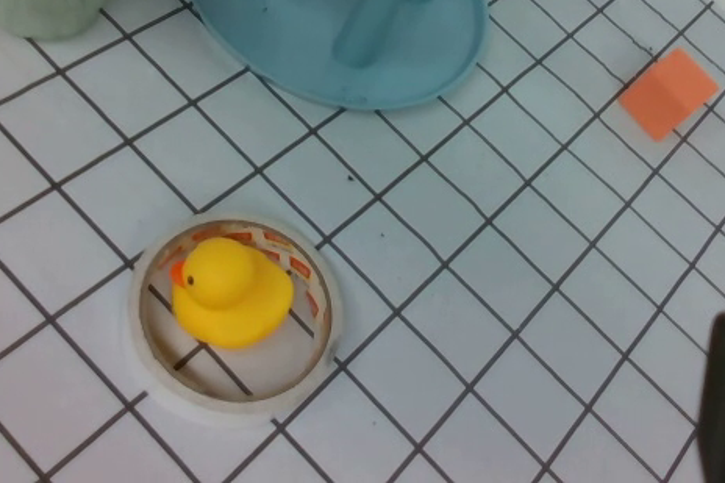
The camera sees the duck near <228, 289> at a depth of 37.7 cm.
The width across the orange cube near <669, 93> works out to 5.0 cm.
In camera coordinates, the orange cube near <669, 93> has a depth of 55.3 cm.
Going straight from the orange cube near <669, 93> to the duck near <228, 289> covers 29.9 cm.
